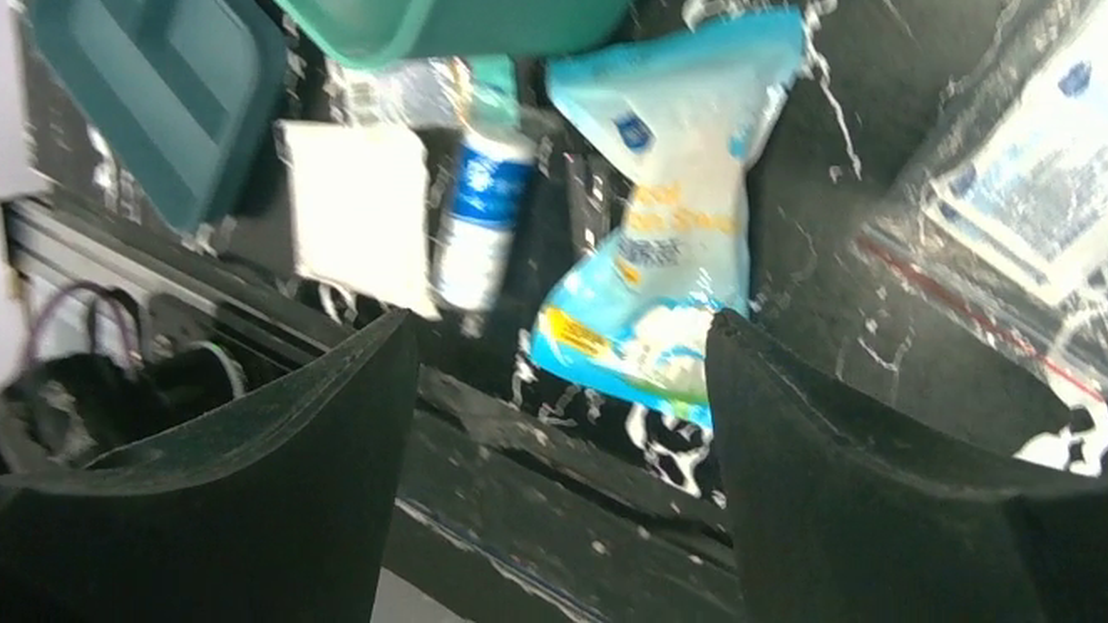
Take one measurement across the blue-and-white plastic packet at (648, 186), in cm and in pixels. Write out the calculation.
Physical size ~ 14.9 cm
Edge pixels: (604, 392), (682, 34)
Size in the image = sqrt((682 - 604)**2 + (392 - 34)**2) = 366 px
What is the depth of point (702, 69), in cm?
25.0
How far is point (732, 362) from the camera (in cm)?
12.4
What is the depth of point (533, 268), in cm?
34.5
